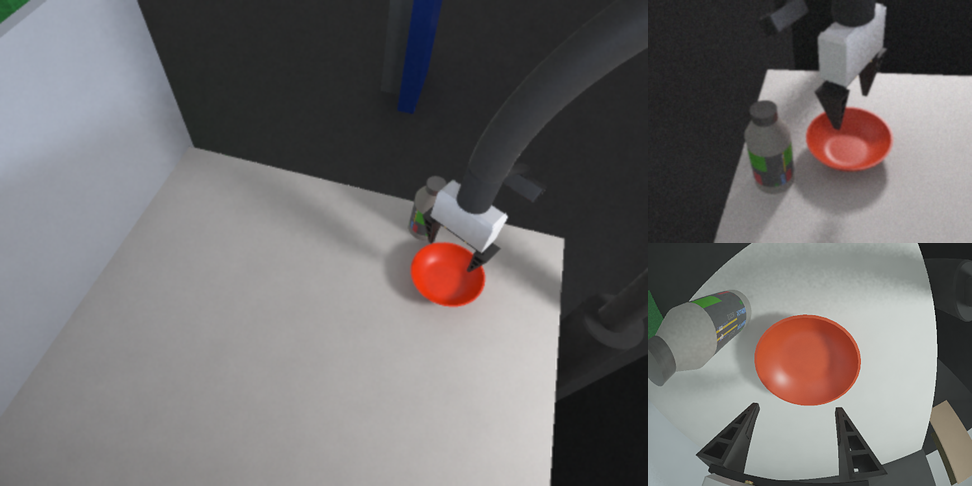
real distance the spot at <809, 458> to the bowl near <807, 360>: 31.3 centimetres
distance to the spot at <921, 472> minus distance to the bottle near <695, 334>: 23.9 centimetres
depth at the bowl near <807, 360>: 18.7 centimetres
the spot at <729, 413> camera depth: 26.4 centimetres
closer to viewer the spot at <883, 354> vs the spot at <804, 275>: the spot at <804, 275>
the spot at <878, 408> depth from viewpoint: 23.9 centimetres
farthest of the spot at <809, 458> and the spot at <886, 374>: the spot at <809, 458>
